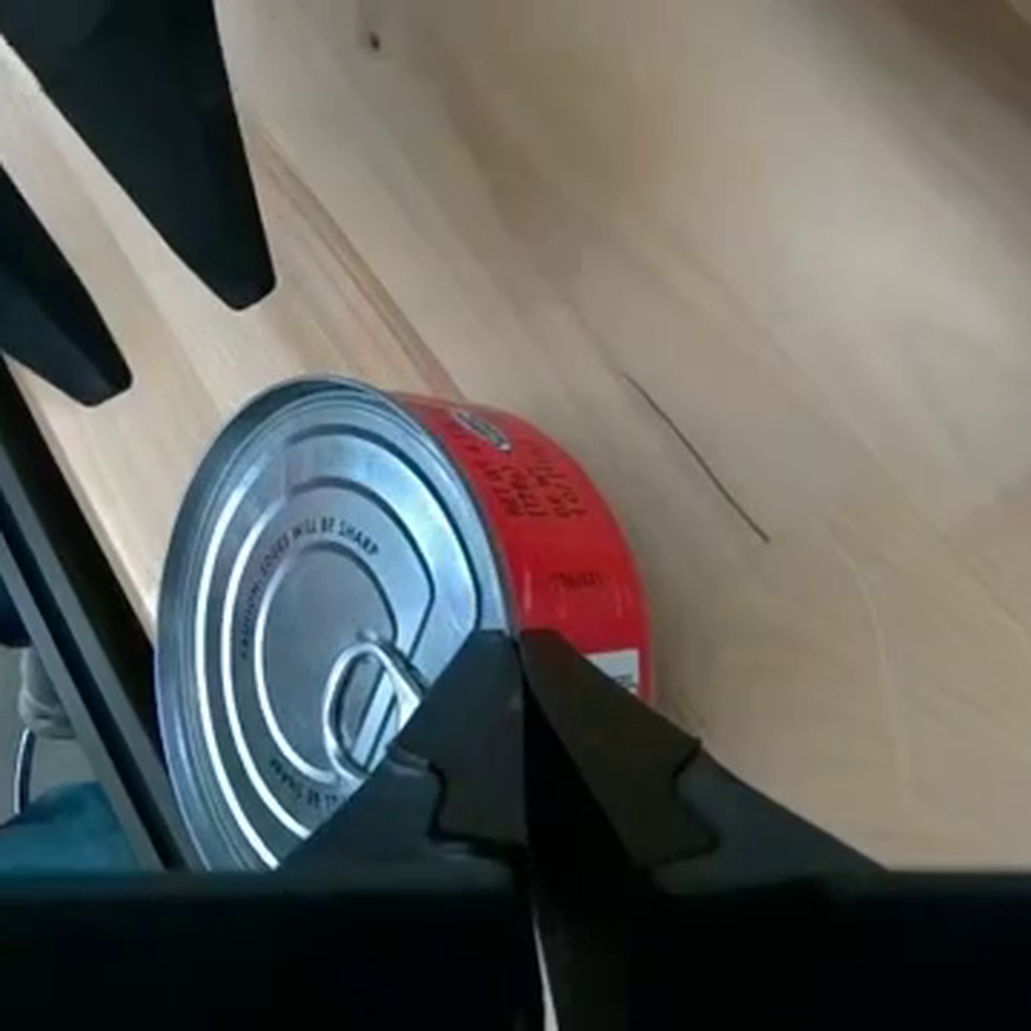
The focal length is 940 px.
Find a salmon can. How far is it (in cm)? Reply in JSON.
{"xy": [396, 525], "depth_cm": 12.9}
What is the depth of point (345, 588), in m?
0.135
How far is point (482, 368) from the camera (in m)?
0.181
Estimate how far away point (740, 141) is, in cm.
15.8
